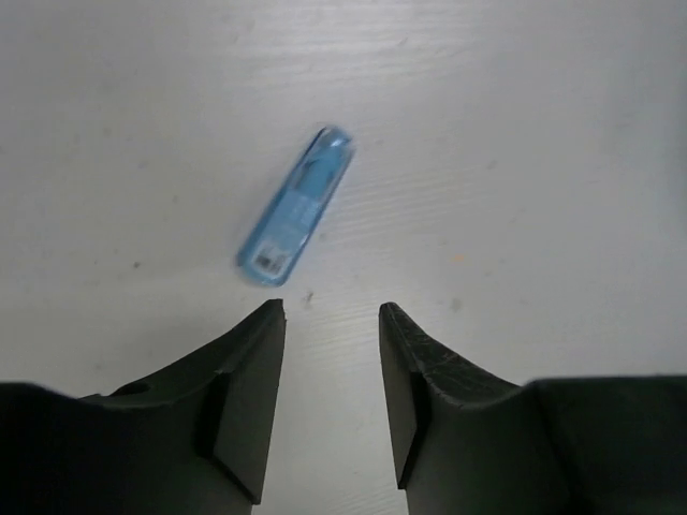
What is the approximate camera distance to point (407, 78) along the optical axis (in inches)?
8.59

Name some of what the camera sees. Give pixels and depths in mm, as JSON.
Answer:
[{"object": "counter", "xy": [515, 129], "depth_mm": 238}, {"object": "short blue marker", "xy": [296, 208], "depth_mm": 208}]

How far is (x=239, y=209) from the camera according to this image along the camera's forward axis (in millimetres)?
212

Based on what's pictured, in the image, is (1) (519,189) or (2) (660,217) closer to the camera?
(1) (519,189)

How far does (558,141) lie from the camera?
0.808 feet

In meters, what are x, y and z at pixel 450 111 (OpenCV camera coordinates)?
(0.056, -0.083, 0.227)

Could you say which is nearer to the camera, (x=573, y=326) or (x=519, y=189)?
(x=519, y=189)

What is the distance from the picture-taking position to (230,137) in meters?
0.204

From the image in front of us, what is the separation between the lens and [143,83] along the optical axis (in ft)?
0.626

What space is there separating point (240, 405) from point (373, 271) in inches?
6.09

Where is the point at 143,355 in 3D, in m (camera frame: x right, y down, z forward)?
(-0.105, 0.048, 0.217)

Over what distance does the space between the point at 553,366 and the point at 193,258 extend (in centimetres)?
23.8

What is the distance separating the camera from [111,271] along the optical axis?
204 millimetres

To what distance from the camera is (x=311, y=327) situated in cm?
23.5

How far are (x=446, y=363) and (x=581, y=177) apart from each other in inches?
8.63

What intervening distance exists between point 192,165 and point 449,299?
160 millimetres

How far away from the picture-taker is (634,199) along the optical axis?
0.268 metres

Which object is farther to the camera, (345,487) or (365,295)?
(345,487)
